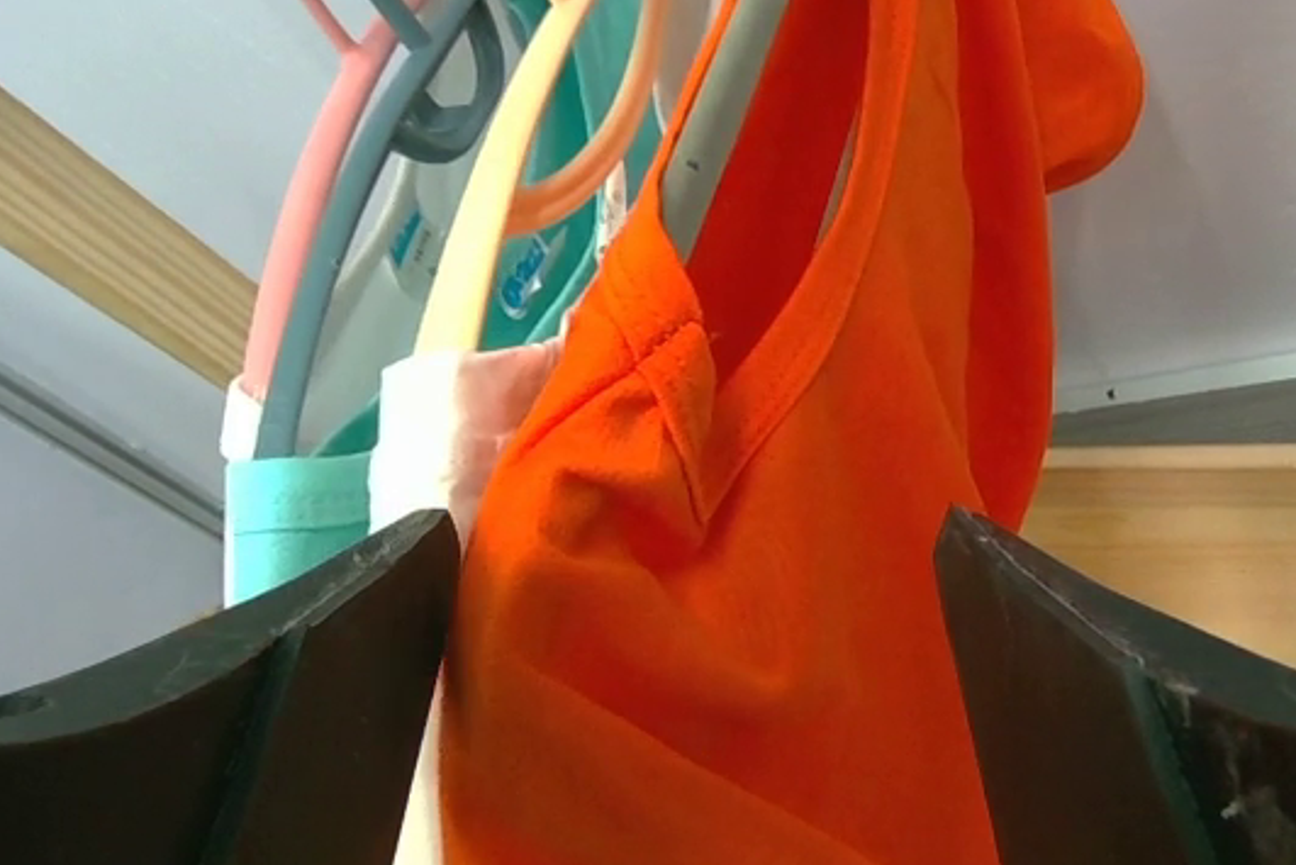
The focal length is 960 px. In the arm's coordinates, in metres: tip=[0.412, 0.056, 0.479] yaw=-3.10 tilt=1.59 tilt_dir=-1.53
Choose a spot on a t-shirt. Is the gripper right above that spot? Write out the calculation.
T-shirt: at (712, 783)
Spot straight below the gripper: (837, 702)
Offset right in the image: about -0.015 m
Offset up in the image: about -0.024 m
Image right, in the arm's axes = (cos(yaw), sin(yaw)) = (cos(-3.10), sin(-3.10)) = (-0.999, -0.042)
Image up, in the arm's axes = (-sin(yaw), cos(yaw)) = (0.042, -0.999)
Move = offset right * image right + offset up * image up = -0.015 * (-0.999, -0.042) + (-0.024) * (0.042, -0.999) = (0.014, 0.025) m
Target = tip + move = (0.412, 0.056) + (0.014, 0.025) = (0.426, 0.081) m
Length of the move = sqrt(0.014^2 + 0.025^2) = 0.029 m
Lined up (within 0.02 m)? 0.029 >= 0.02, so no
